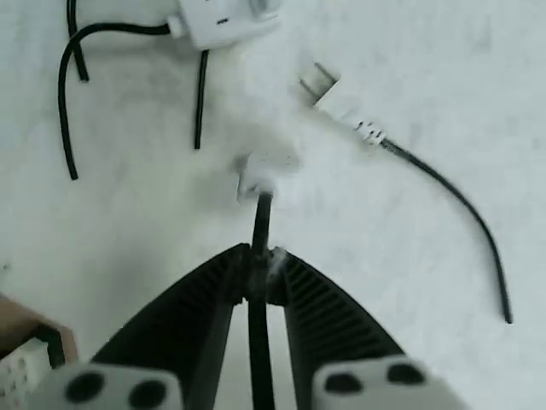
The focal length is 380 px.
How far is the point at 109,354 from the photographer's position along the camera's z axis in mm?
81

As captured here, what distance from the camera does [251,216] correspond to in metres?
0.221

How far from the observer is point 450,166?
0.211 m

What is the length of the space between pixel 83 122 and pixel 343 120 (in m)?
0.148

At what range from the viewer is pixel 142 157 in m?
0.222

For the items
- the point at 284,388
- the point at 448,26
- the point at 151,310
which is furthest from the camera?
the point at 284,388

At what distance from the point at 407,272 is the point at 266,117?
0.386ft

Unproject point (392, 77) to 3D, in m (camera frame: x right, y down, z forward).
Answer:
(0.061, -0.069, 0.208)

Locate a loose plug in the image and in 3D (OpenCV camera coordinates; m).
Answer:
(333, 96), at (0.028, -0.058, 0.205)

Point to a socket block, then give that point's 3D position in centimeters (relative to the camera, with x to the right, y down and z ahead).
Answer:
(217, 22), at (-3.3, -9.5, 20.1)

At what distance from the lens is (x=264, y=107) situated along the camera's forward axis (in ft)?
0.703

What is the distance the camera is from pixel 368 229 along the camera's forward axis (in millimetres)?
217

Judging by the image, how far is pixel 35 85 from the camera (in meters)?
0.222

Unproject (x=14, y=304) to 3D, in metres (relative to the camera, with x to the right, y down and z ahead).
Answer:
(-0.163, 0.061, 0.235)

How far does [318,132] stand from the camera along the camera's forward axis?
0.214 m

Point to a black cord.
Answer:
[260, 223]

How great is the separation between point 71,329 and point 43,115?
128 mm

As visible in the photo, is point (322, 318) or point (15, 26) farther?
point (15, 26)

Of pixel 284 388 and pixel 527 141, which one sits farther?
pixel 284 388
